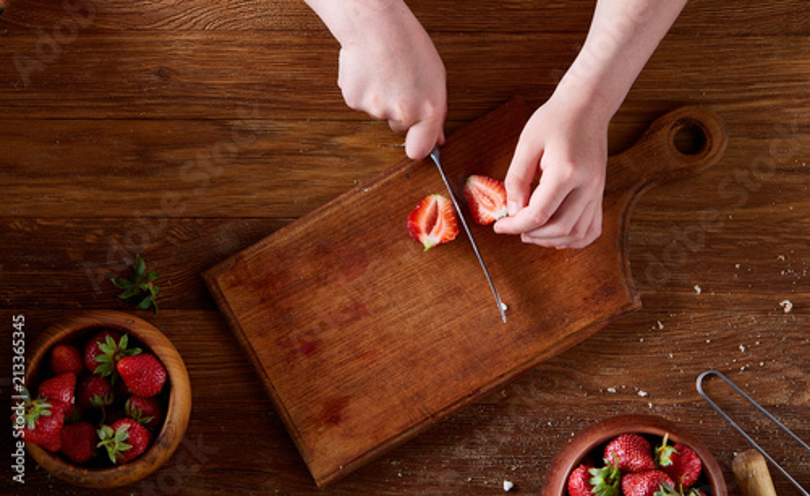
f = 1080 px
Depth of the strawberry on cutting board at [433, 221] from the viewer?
Roughly 86.1 centimetres.
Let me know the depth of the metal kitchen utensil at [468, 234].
Roughly 85.6 centimetres.
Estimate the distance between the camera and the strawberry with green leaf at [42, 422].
Roughly 78.7 centimetres.
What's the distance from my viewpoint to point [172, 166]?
Roughly 88.4 centimetres.
